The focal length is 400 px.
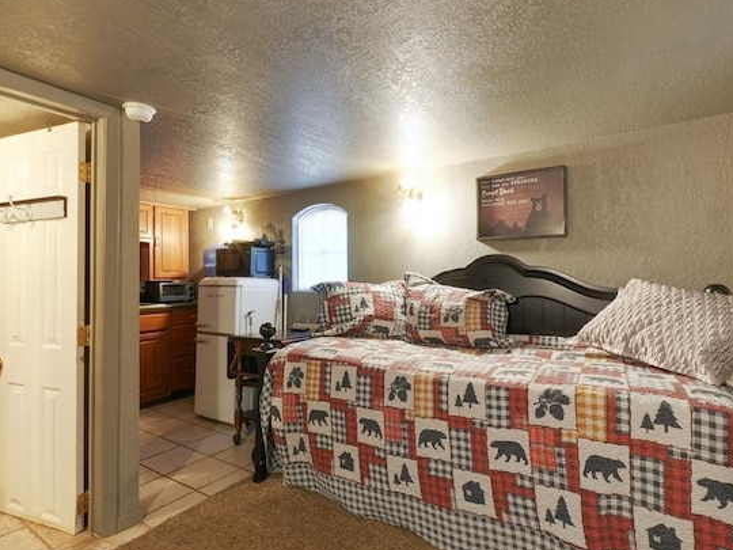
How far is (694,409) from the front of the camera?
1.39 metres

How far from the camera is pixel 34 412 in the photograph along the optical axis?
1.90m

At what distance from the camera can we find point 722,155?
91.2 inches

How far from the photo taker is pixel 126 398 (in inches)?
75.8

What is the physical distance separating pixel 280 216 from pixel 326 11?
291 centimetres

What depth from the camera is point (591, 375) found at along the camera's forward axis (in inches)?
67.5

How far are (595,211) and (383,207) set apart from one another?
157 cm

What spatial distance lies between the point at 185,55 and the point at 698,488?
238 cm

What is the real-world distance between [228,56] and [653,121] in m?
2.33

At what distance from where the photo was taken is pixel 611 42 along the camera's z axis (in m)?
1.55

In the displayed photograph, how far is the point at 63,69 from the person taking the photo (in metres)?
1.59

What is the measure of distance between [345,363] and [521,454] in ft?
2.91

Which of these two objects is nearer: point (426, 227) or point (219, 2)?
point (219, 2)

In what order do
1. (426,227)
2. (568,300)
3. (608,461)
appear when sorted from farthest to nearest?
(426,227), (568,300), (608,461)

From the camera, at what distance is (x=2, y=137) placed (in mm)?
2215

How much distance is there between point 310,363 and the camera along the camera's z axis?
85.7 inches

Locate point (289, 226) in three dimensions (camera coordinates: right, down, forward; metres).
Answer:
(-0.79, -0.50, 4.04)

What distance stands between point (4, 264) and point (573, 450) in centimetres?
278

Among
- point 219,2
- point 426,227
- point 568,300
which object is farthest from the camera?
point 426,227

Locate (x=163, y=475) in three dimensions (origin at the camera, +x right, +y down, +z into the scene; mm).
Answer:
(-1273, 1255, 2457)

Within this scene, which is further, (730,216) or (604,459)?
(730,216)

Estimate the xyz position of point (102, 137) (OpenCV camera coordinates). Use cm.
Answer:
(-127, -66, 186)
